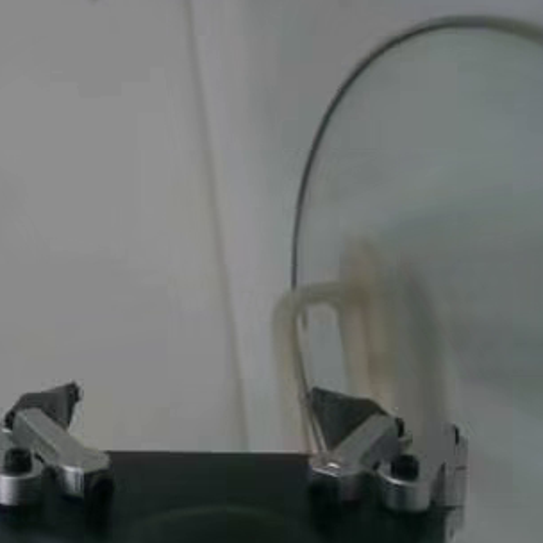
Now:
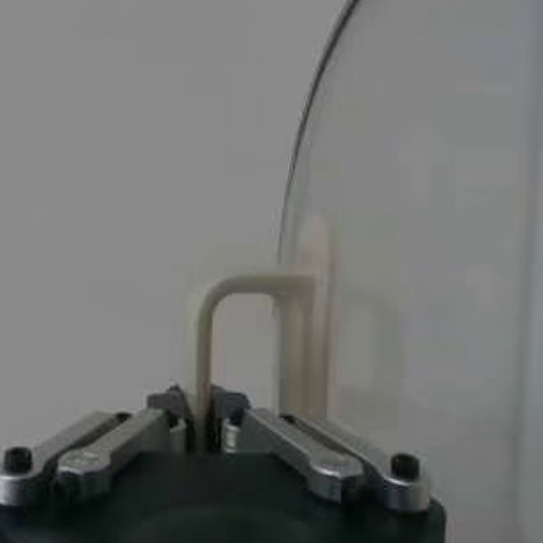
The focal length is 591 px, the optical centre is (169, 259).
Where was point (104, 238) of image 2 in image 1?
out of view
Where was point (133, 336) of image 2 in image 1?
out of view
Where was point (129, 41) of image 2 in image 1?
out of view
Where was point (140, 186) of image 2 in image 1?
out of view
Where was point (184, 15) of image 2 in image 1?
out of view
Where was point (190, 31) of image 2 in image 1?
out of view
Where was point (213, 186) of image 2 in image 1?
out of view
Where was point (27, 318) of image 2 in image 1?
out of view
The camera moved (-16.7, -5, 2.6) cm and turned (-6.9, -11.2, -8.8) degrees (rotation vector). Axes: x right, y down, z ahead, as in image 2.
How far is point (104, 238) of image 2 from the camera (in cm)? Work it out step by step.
In image 1: out of view, so can't triangulate
Depth ≈ 53.5 cm
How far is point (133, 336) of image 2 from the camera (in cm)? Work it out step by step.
In image 1: out of view, so can't triangulate
Depth ≈ 53.6 cm
